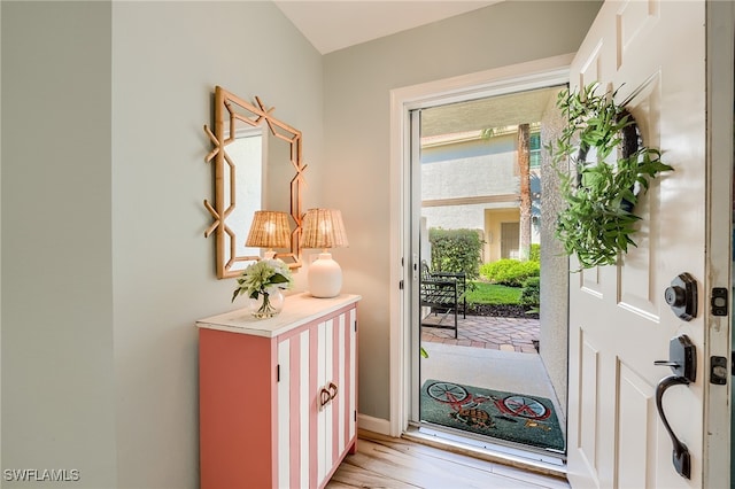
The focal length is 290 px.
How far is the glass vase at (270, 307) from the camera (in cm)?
122.4
